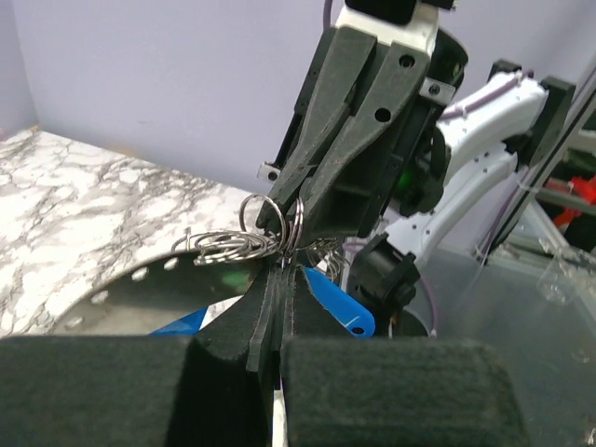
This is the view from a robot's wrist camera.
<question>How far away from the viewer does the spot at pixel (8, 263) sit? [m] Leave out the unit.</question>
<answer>0.506</answer>
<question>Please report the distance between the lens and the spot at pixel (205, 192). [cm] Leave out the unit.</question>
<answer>75.6</answer>
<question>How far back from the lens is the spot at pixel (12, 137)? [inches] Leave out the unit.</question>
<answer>30.0</answer>
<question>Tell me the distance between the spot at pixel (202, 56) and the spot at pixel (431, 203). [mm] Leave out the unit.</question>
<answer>561</answer>
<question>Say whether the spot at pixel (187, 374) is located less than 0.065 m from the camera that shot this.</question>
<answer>Yes</answer>
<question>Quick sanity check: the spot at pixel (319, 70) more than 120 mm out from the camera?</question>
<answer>Yes</answer>
